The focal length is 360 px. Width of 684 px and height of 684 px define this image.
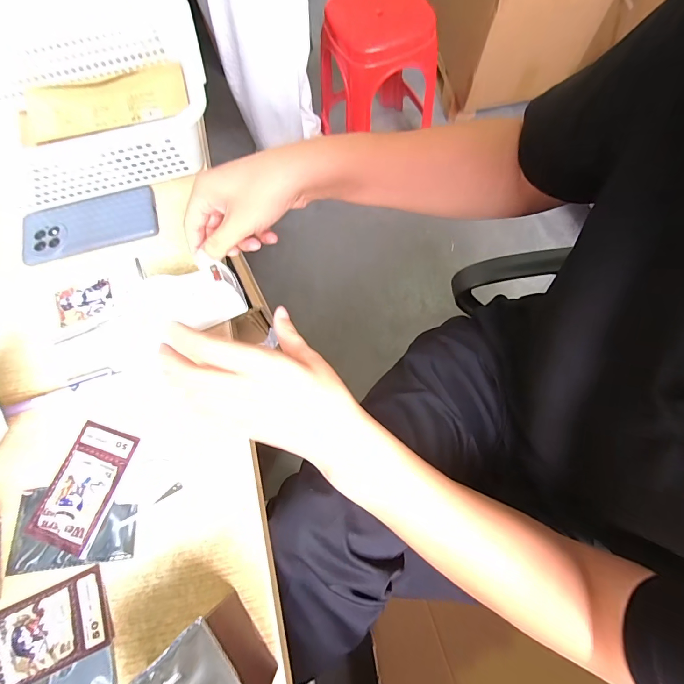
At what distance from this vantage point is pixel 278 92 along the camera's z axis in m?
1.026

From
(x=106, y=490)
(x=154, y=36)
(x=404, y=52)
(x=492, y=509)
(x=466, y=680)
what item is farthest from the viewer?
(x=404, y=52)

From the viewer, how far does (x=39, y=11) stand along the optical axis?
642mm

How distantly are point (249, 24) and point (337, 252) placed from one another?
2.000ft

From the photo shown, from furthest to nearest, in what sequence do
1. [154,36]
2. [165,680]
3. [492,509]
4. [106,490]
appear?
[154,36]
[106,490]
[492,509]
[165,680]

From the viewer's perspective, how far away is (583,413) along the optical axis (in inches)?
12.81

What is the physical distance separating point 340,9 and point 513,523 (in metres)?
1.335

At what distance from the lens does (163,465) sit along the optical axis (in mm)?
364

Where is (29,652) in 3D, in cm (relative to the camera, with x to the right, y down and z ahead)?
(-27.2, 27.0, 31.5)

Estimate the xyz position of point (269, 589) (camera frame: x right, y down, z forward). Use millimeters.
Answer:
(-66, 225, 329)

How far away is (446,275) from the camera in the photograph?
1.233m

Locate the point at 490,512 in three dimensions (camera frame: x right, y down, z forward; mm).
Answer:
(127, 145, 309)

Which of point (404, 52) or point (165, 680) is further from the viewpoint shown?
point (404, 52)

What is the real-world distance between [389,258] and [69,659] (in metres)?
1.145

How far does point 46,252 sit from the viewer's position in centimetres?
44.5

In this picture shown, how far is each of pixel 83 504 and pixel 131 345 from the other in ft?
0.538

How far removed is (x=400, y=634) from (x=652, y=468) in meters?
0.581

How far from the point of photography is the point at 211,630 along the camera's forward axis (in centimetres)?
25.9

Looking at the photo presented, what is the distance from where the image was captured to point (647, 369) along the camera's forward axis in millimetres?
252

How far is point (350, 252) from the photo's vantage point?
1.217 m

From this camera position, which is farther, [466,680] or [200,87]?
[466,680]

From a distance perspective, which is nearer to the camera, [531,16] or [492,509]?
[492,509]

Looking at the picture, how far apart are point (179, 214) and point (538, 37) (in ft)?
4.542
